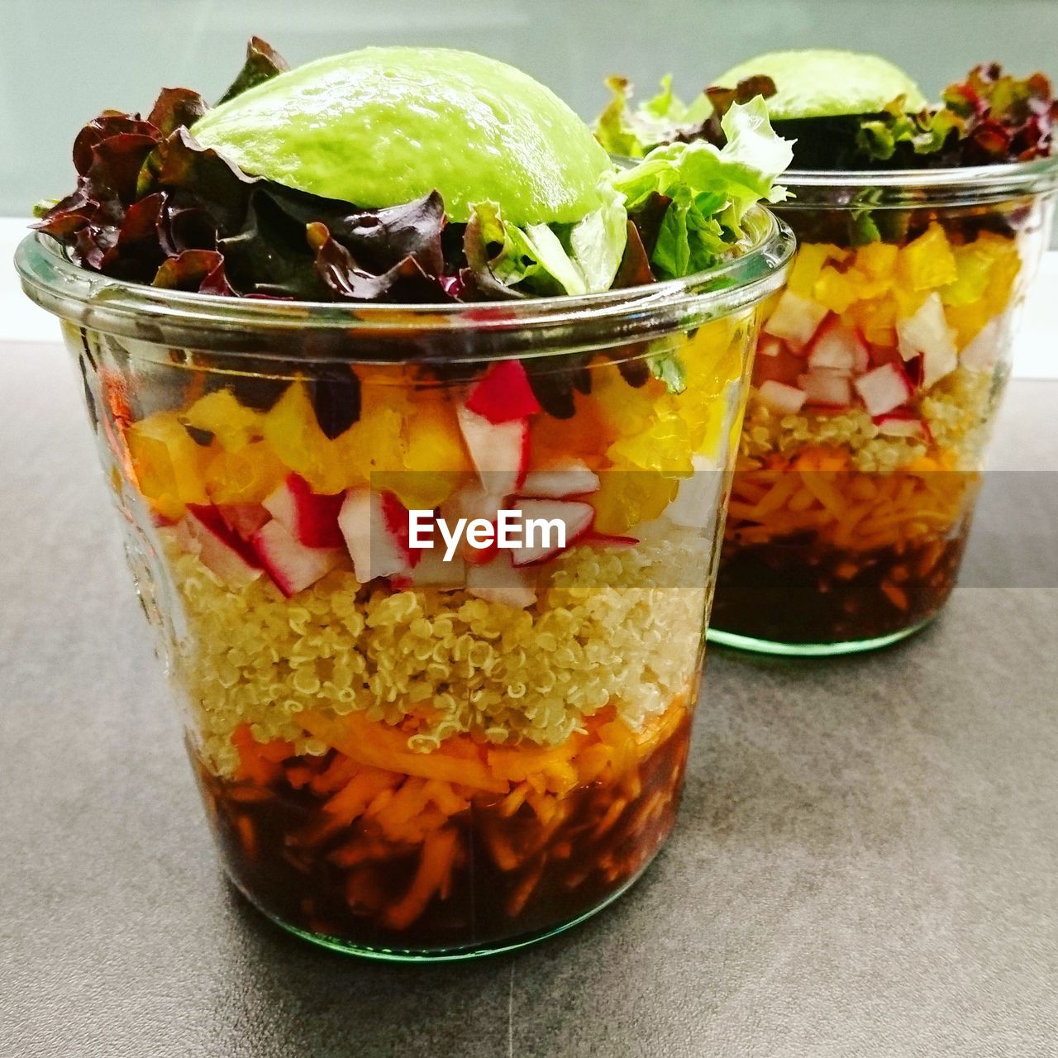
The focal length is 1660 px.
Q1. What would the glass jar rim at [407, 323] measure tip to tip?
A) 4.0 inches B) 7.3 inches
A1. A

Q2. How far from the camera would you say the avocado half at [416, 133] is?
A) 45.8 inches B) 9.5 inches C) 20.9 inches D) 4.3 inches
A2. B

Q3. what length is the lettuce garnish at [401, 244]
A) 6.9 inches B) 2.6 inches C) 11.2 inches D) 4.2 inches
A3. D

Q4. Along its longest axis, how long is the red radish piece at [377, 535] (inches)?
A4. 0.5 inches.

